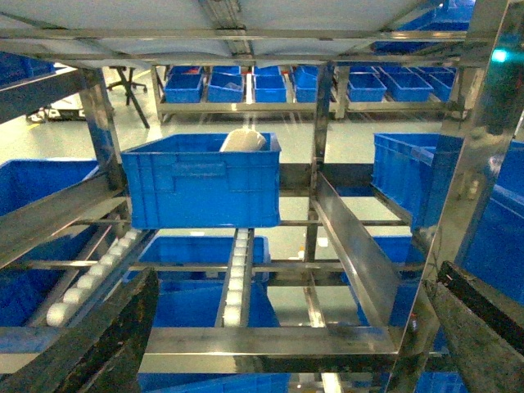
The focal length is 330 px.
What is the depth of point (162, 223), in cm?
68.8
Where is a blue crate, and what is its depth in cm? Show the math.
Pixel: (186, 184)
Endpoints: (129, 181), (278, 180)
Apparent span = sqrt((278 - 129)**2 + (181 - 180)**2) = 149 px
True span ~ 30.0 cm
Depth = focal length * true span / apparent span = 330 * 30.0 / 149 = 66.4 cm
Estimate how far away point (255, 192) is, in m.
0.670
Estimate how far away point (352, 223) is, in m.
0.644
